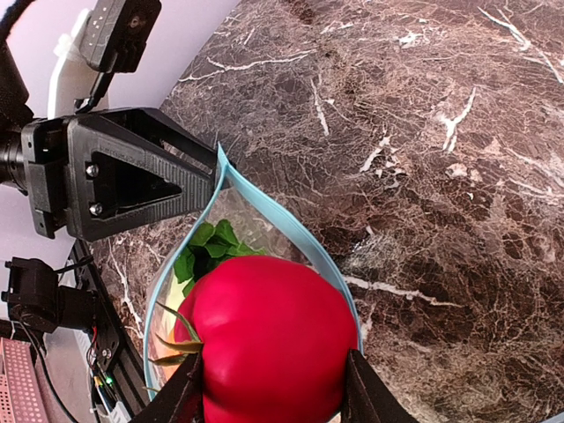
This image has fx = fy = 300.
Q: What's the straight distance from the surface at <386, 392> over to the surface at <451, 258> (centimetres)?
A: ~14.7 centimetres
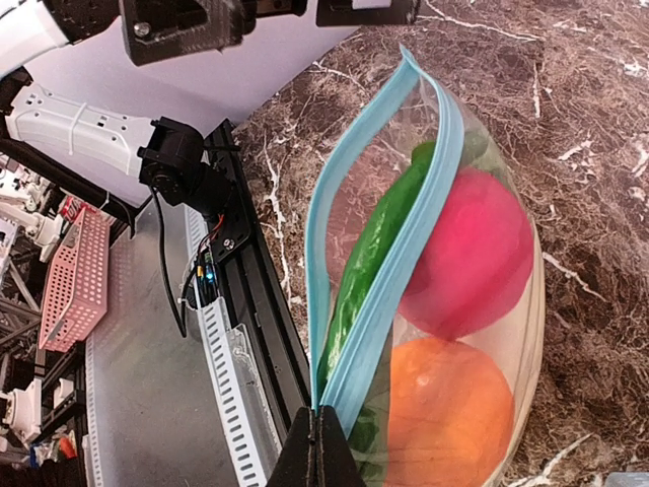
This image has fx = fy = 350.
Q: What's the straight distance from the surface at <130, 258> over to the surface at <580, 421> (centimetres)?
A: ~71.0 centimetres
